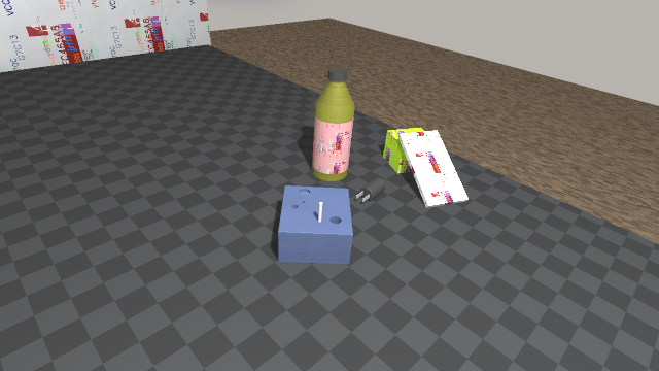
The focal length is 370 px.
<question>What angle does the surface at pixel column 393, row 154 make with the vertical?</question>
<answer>Approx. 0 deg.</answer>
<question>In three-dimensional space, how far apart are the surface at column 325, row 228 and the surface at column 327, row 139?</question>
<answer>Approx. 0.192 m.</answer>
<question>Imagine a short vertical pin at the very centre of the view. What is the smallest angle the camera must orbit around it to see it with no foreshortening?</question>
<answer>Approx. 34 deg.</answer>
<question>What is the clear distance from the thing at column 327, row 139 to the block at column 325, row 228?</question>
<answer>Approx. 0.096 m.</answer>
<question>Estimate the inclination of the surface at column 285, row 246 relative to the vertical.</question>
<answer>Approx. 0 deg.</answer>
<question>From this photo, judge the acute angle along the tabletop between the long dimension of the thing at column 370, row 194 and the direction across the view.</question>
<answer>Approx. 51 deg.</answer>
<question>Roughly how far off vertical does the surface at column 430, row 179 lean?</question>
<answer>Approx. 62 deg.</answer>
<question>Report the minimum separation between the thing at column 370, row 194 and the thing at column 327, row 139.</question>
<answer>Approx. 0.053 m.</answer>
